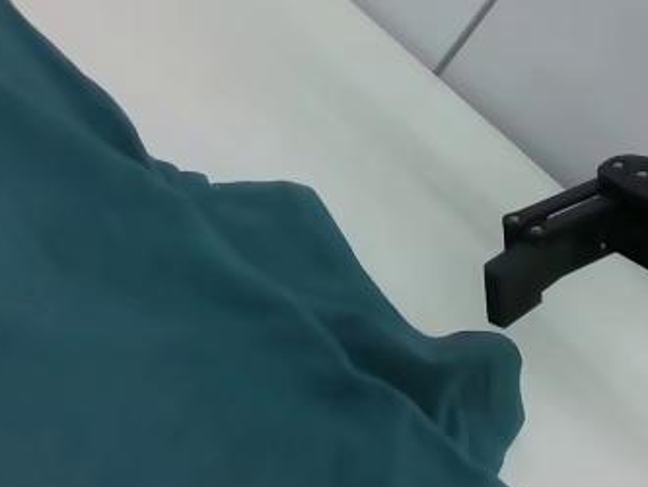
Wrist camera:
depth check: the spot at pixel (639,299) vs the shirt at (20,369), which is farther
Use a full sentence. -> Measured from the camera, the farther of the spot at pixel (639,299) and the shirt at (20,369) is the spot at pixel (639,299).
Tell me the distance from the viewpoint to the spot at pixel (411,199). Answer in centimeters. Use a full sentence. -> The z-distance from the camera to the spot at pixel (411,199) is 63.9 cm.
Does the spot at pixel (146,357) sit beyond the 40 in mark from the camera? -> no
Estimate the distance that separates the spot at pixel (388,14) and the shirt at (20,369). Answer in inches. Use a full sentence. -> The distance separating the spot at pixel (388,14) and the shirt at (20,369) is roughly 20.6 in.
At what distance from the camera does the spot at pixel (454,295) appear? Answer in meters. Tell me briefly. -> The spot at pixel (454,295) sits 0.584 m from the camera.
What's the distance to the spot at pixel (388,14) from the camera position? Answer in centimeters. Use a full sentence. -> In camera coordinates, the spot at pixel (388,14) has a depth of 83.2 cm.
